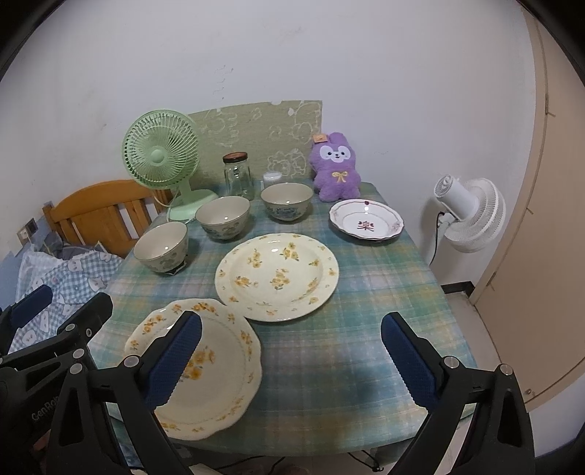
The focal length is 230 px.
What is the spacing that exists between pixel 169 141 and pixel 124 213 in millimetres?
563

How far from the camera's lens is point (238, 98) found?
1.824ft

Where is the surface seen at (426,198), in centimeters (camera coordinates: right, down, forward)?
(53.9, -20.9, 76.7)

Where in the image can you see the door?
[548,219]

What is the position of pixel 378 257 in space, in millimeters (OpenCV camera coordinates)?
(175, 14, 427)

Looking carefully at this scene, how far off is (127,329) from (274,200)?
0.439m

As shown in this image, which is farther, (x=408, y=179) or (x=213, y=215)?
(x=408, y=179)

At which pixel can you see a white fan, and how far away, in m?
(471,212), 0.560 m

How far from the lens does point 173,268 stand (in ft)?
1.366

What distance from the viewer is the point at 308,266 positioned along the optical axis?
398mm

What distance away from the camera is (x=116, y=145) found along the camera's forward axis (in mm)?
589

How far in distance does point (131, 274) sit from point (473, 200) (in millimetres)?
1002

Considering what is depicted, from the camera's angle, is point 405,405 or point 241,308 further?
point 241,308

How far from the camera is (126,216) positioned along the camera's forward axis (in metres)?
0.775

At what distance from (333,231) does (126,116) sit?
805mm

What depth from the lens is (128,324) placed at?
0.315 metres

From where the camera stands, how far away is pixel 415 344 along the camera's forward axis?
7.8cm

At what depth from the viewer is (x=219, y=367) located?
26.1cm

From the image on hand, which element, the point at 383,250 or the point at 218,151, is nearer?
the point at 383,250
